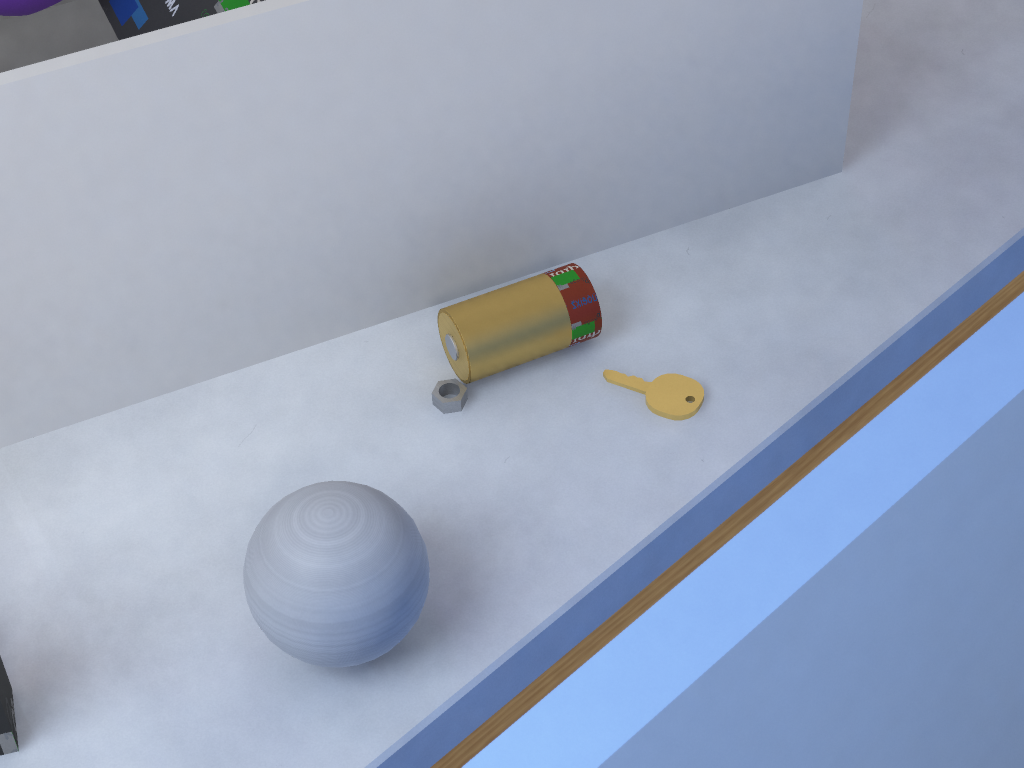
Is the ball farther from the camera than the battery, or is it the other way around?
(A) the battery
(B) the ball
(A)
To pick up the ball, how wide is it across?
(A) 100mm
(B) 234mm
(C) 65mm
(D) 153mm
(C)
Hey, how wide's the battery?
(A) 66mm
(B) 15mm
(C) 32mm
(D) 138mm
(C)
